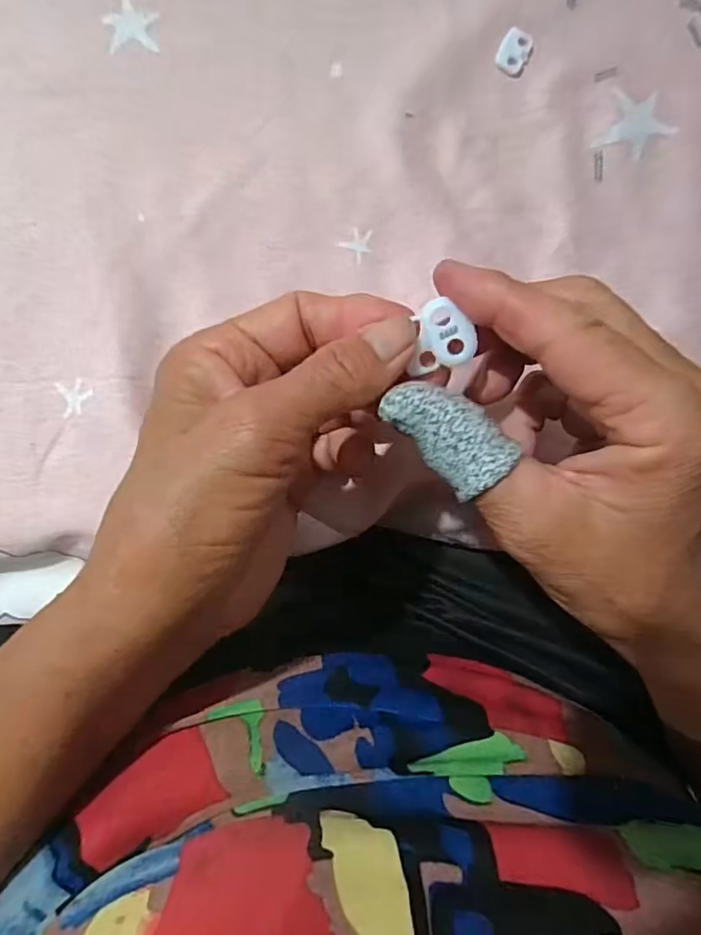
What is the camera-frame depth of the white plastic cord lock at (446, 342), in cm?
17.8
